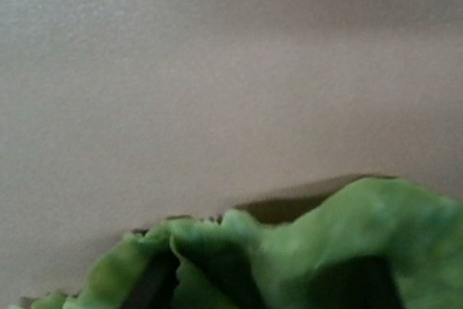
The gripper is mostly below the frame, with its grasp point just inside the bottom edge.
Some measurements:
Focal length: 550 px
[INFO] in-hand camera vertical offset from the gripper's centerline to the lettuce at (442, 259) (inches; count down as positive): -0.9
[INFO] the lettuce at (442, 259) horizontal side vs hand: right
[INFO] the lettuce at (442, 259) distance to camera (inches): 5.5
